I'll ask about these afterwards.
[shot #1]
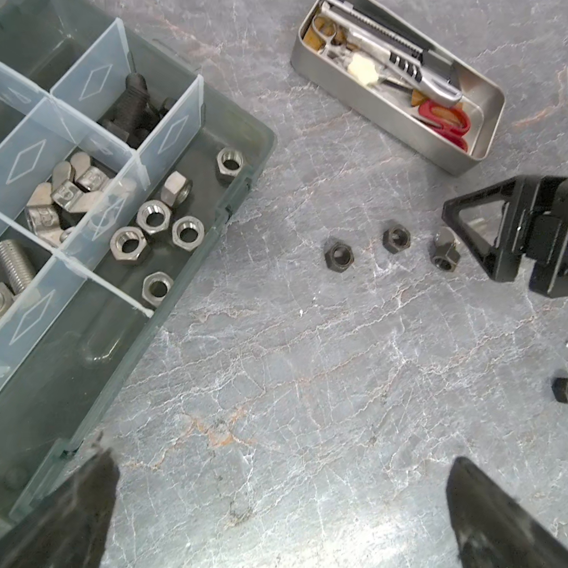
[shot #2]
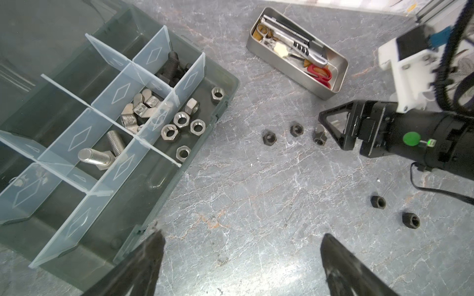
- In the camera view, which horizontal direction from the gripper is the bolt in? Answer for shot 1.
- Left
